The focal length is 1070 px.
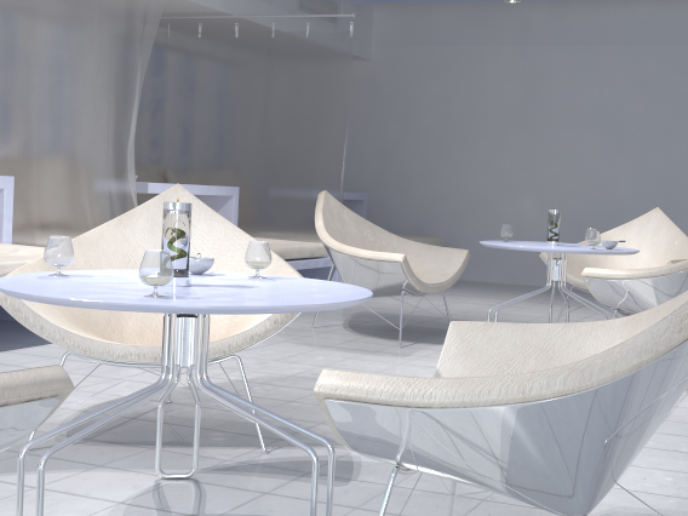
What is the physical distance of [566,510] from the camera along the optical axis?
1.85m

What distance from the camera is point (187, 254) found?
7.99ft

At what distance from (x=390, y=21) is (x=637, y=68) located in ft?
7.80

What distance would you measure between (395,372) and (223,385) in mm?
808

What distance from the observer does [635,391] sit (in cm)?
169

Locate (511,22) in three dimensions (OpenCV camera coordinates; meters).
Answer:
(1.50, -2.11, 9.49)

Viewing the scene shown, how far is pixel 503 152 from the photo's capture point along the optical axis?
957 cm

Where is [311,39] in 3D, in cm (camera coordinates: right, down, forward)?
(-22, -152, 749)

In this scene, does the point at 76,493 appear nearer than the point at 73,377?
Yes

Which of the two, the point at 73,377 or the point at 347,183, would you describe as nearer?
the point at 73,377

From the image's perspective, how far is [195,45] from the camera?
7903 millimetres

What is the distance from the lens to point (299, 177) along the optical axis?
759 centimetres

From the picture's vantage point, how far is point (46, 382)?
1680 mm

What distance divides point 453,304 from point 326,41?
2.04 m

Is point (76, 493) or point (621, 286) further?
point (621, 286)

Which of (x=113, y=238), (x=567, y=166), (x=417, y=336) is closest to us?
(x=113, y=238)

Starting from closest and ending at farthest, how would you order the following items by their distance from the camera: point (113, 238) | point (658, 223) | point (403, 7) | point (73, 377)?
point (113, 238) → point (73, 377) → point (658, 223) → point (403, 7)

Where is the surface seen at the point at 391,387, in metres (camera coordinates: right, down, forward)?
(0.08, 0.20, 1.71)

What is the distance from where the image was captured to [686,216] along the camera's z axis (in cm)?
889

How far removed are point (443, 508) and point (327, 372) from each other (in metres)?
1.00

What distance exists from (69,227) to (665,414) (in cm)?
426

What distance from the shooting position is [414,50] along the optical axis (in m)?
9.90

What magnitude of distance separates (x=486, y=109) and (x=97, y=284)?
24.9ft
